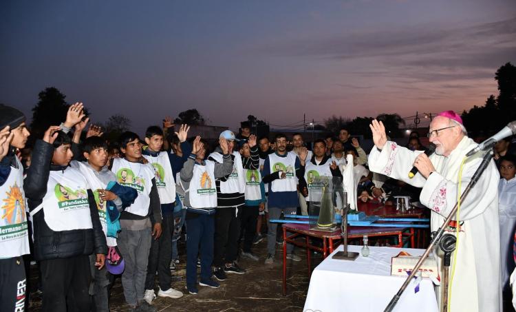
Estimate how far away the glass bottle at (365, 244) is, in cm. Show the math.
Edges: (365, 234), (365, 257)
Actual size ≈ 19.7 cm
Size in pixels = 257 − 234 = 23 px
Focal length ≈ 430 px
Distance = focal length × actual size / size in pixels = 430 × 19.7 / 23 = 368.3 cm
